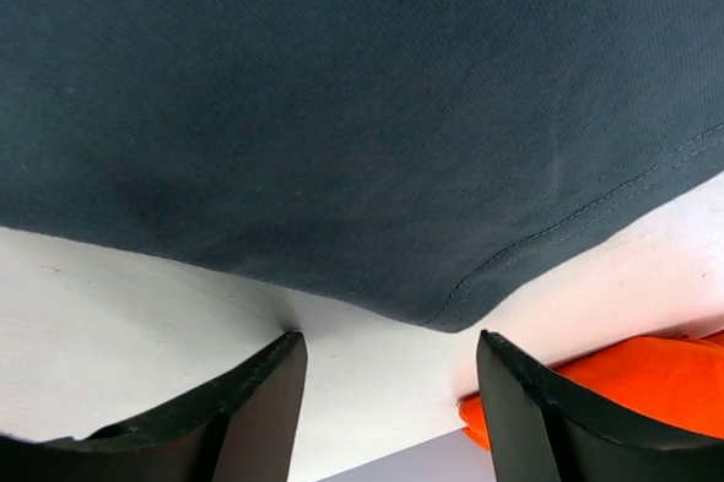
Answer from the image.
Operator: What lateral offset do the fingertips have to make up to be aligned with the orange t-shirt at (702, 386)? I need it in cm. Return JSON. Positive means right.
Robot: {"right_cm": 17}
